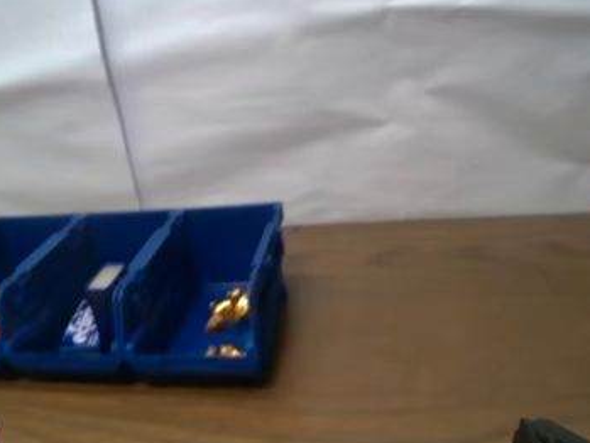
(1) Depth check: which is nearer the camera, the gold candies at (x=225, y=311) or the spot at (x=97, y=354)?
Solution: The spot at (x=97, y=354), it seems.
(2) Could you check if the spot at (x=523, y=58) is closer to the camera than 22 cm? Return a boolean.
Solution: False
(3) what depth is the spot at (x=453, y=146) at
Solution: 58.2 cm or so.
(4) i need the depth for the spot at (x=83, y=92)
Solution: Around 59.7 cm.
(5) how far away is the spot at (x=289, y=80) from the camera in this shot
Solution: 57.1 cm from the camera.
